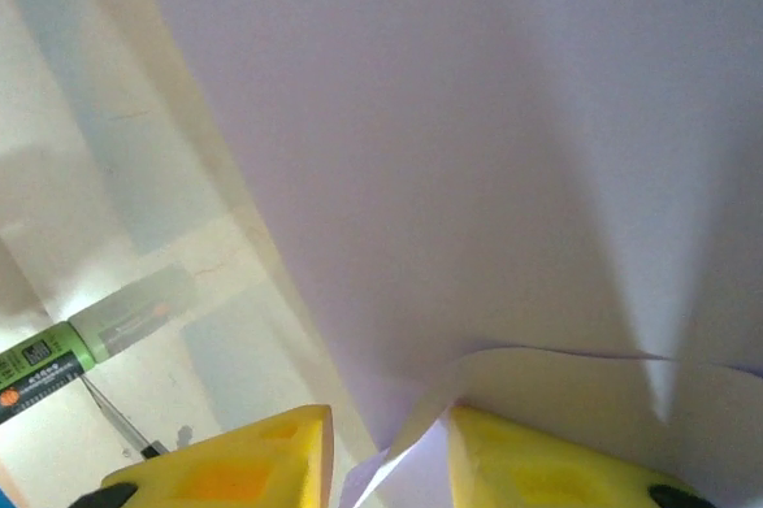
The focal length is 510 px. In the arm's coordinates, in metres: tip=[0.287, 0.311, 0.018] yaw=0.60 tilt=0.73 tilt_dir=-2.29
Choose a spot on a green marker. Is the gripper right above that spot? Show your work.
Green marker: pixel (14, 380)
Spot straight below the gripper: (402, 422)
Gap right in the picture ≈ -0.355 m
Gap up in the picture ≈ -0.236 m (measured parallel to the ground, though from here the point appears above the landing spot)
Picture right, in the arm's axes = (cos(yaw), sin(yaw)) = (cos(0.60), sin(0.60)) = (0.825, 0.565)
Picture up, in the arm's axes = (-sin(yaw), cos(yaw)) = (-0.565, 0.825)
Move = gap right × picture right + gap up × picture up = -0.355 × (0.825, 0.565) + (-0.236) × (-0.565, 0.825) = (-0.160, -0.395) m
Target = tip + move = (0.287, 0.311) + (-0.160, -0.395) = (0.127, -0.084) m
Length of the move = √((-0.160)² + (-0.395)²) = 0.426 m
Lined up (within 0.02 m)? 0.426 ≥ 0.02, so no
